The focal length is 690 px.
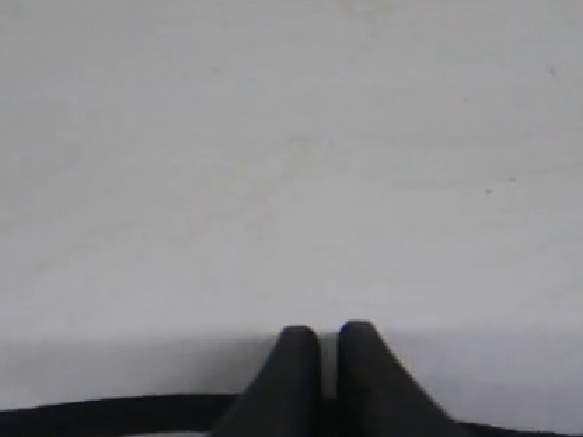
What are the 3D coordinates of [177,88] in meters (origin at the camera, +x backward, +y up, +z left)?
(-0.147, 0.028, 0.024)

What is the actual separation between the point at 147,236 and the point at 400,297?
2.04 inches

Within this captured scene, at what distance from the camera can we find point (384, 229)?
14.0cm

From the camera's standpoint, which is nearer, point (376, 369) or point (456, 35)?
point (376, 369)

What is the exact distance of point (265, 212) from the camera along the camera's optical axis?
141 mm

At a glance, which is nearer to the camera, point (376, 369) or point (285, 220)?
point (376, 369)

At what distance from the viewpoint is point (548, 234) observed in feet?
0.461

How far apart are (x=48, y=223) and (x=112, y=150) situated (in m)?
0.019

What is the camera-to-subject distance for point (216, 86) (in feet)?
0.483

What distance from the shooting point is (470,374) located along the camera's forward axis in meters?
0.134

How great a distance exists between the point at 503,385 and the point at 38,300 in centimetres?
9.1

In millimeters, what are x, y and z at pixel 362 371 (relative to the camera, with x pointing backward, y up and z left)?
(-97, -21, -10)

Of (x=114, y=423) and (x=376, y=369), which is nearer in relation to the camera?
(x=376, y=369)

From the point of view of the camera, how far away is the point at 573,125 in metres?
0.146

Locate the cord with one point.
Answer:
(37, 419)

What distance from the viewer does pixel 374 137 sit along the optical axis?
0.476 feet

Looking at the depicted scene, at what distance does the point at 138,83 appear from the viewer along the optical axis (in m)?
0.147
